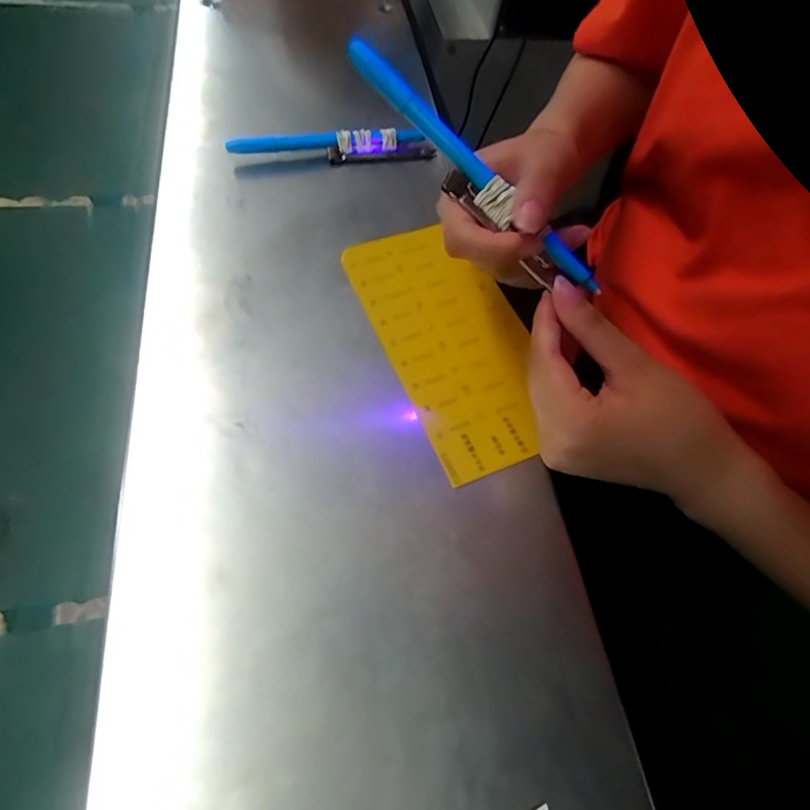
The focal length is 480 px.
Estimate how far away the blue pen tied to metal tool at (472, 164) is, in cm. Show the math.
Edges: (346, 45), (594, 293)
Real size across the line of sight ~ 17.3 cm
Size in pixels = sqrt((594 - 346)**2 + (293 - 45)**2) = 351 px
Depth = focal length * real size / size in pixels = 480 * 17.3 / 351 = 23.7 cm
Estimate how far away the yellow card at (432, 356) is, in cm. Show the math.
Edges: (401, 233), (517, 463)
Real size across the line of sight ~ 17.3 cm
Size in pixels = sqrt((517 - 401)**2 + (463 - 233)**2) = 258 px
Depth = focal length * real size / size in pixels = 480 * 17.3 / 258 = 32.2 cm
